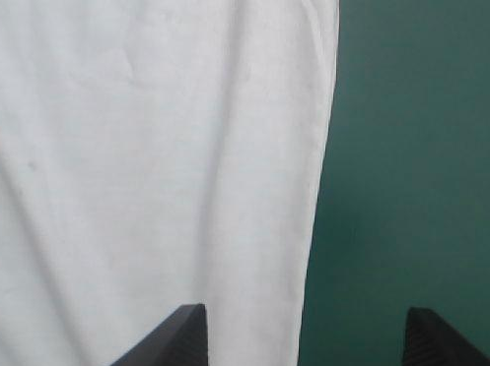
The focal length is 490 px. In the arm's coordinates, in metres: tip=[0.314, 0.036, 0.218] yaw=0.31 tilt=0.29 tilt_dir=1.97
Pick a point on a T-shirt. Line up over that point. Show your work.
T-shirt: pixel (134, 178)
Where the gripper would land: (308, 254)
Gap right in the picture ~ -0.090 m
Gap up in the picture ~ 0.037 m
Picture right, in the arm's axes = (cos(yaw), sin(yaw)) = (cos(0.31), sin(0.31)) = (0.952, 0.305)
Picture up, in the arm's axes = (-sin(yaw), cos(yaw)) = (-0.305, 0.952)
Move = gap right * picture right + gap up * picture up = -0.090 * (0.952, 0.305) + 0.037 * (-0.305, 0.952) = (-0.097, 0.008) m
New position = tip + move = (0.314, 0.036) + (-0.097, 0.008) = (0.217, 0.044) m
Length of the move = sqrt((-0.097)**2 + 0.008**2) = 0.097 m
Lined up before moving (within 0.02 m)? 0.097 >= 0.02, so no
